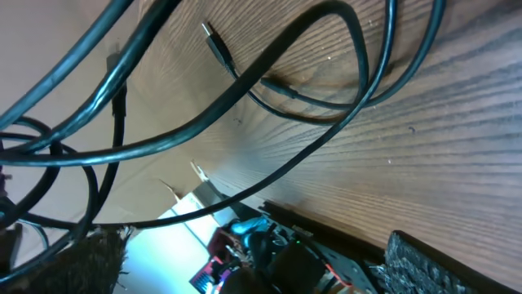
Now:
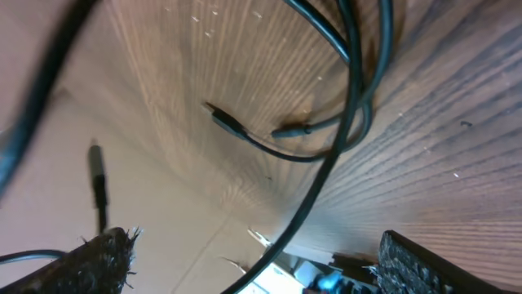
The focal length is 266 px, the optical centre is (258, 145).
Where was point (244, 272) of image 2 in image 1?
[176, 197]
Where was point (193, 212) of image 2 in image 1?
[142, 130]
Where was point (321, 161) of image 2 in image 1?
[296, 121]
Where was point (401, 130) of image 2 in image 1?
[369, 118]
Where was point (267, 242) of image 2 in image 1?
[205, 177]
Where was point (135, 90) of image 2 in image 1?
out of view
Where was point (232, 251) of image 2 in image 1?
[170, 177]
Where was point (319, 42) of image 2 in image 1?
[342, 31]
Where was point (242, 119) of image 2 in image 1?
[242, 62]
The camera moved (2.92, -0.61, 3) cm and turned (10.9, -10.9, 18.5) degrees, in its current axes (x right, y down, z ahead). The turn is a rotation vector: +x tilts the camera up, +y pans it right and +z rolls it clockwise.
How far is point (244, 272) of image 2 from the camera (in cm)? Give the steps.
In image 1: (176, 197)
Lens distortion: small
Without the rotation = (176, 197) rotated by (-10.9, 10.9, -18.5) degrees = (254, 265)
Parallax in x = 254 - 244 = 10 px
Pixels from centre = 254 - 258 = -4 px
Depth = (focal length × move right - pixels from centre × move ahead) / parallax = (266 × 2.92 - (-4) × 3) / 10 = (776.72 - (-12)) / 10 = 788.72 / 10 = 78.9 cm
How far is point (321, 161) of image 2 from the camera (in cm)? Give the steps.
In image 1: (296, 121)
Lens distortion: small
Without the rotation = (296, 121) rotated by (-10.9, 10.9, -18.5) degrees = (347, 151)
Parallax in x = 347 - 321 = 26 px
Pixels from centre = 347 - 258 = 89 px
Depth = (focal length × move right - pixels from centre × move ahead) / parallax = (266 × 2.92 - 89 × 3) / 26 = (776.72 - 267) / 26 = 509.72 / 26 = 19.6 cm
